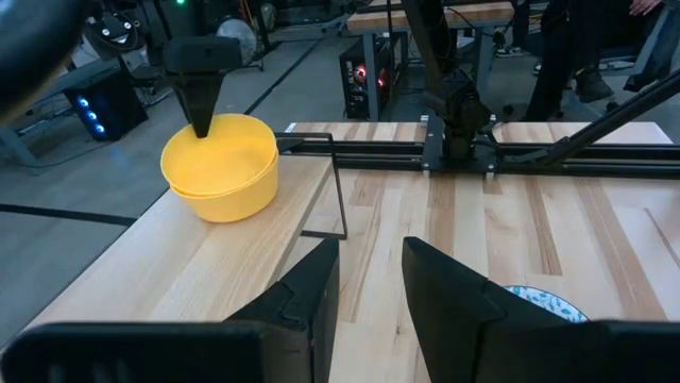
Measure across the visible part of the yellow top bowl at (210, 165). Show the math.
True size ~ 11.8 cm
Opposite edges: (164, 174), (273, 135)
Size in pixels = sqrt((273 - 164)**2 + (174 - 135)**2) = 116 px
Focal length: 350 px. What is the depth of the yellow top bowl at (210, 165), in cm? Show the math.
Distance = focal length * true size / size in pixels = 350 * 11.8 / 116 = 35.6 cm
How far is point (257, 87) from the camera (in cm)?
360.7
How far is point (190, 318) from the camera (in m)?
0.276
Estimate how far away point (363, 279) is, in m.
0.464
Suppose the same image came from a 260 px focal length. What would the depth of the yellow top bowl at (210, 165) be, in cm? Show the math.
Distance = focal length * true size / size in pixels = 260 * 11.8 / 116 = 26.4 cm
